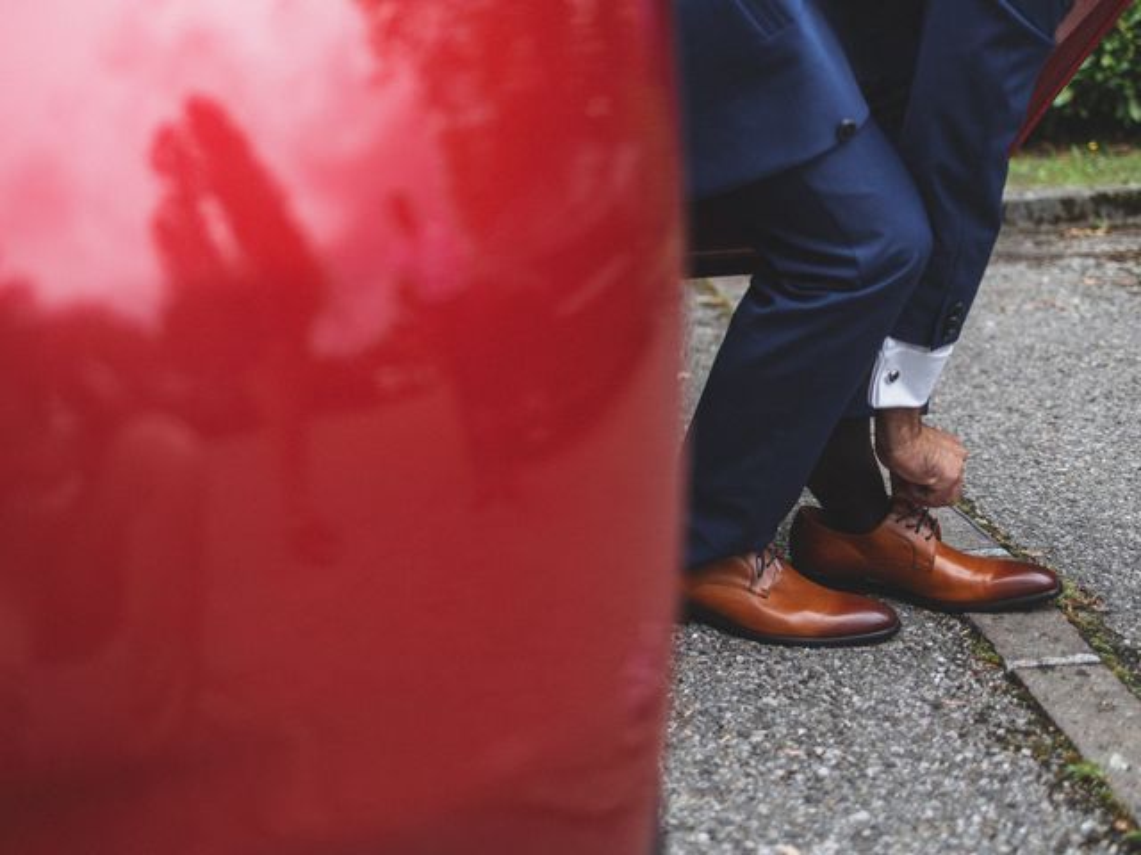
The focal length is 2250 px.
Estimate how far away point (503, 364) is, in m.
1.509
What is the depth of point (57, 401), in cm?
144.5
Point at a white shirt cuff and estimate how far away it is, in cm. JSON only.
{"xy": [906, 374], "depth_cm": 237.1}
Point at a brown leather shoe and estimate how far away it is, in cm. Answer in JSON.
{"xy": [915, 563], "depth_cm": 249.1}
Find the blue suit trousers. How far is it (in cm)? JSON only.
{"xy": [801, 333], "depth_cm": 226.8}
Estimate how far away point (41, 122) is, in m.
1.449
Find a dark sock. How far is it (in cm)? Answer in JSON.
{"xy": [851, 480], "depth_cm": 254.0}
